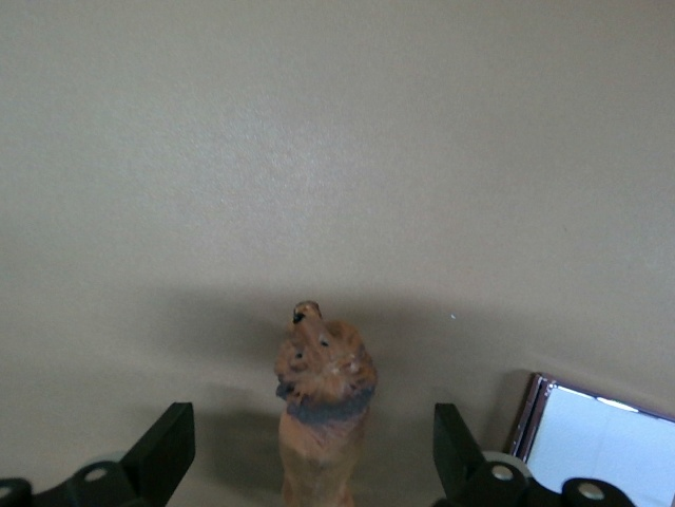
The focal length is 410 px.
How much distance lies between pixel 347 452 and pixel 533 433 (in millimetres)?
98

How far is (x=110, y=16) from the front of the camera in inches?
6.94

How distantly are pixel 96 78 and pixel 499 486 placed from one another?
21.2cm

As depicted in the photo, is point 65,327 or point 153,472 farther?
point 65,327

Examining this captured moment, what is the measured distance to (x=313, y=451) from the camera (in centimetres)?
13.9

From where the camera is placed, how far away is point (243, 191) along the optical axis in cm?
18.2

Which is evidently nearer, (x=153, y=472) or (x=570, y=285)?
(x=153, y=472)

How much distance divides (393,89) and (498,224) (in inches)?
3.03

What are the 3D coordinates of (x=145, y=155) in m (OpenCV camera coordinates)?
(-0.086, -0.045, 0.179)

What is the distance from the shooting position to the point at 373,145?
0.183 meters

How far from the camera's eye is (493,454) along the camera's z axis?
18.4 centimetres

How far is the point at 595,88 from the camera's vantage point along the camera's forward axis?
186 millimetres

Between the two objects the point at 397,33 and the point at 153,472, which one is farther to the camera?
the point at 397,33

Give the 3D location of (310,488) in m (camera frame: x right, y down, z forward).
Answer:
(-0.011, 0.084, 0.148)

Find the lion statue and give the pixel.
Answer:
(322, 423)

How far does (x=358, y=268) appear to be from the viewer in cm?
18.5

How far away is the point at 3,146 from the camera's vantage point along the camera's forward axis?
17.6 centimetres

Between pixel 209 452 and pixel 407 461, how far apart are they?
0.091 metres
